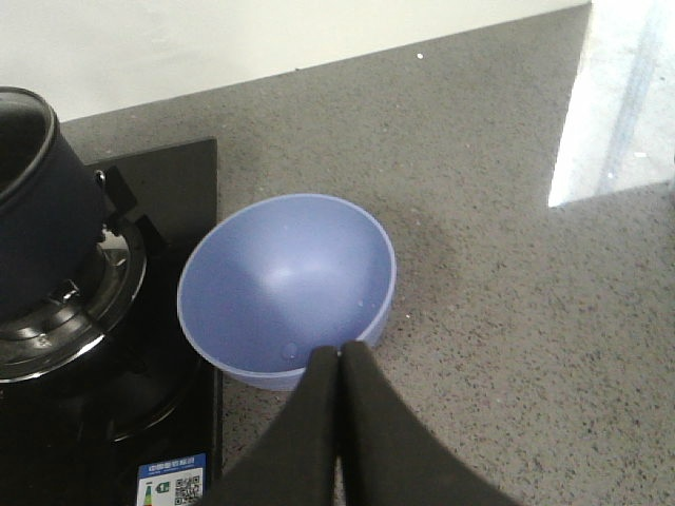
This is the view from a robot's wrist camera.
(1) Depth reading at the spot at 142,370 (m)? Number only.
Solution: 0.397
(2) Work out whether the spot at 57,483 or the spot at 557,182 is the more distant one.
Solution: spot at 557,182
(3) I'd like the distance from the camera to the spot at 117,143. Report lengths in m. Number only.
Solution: 0.595
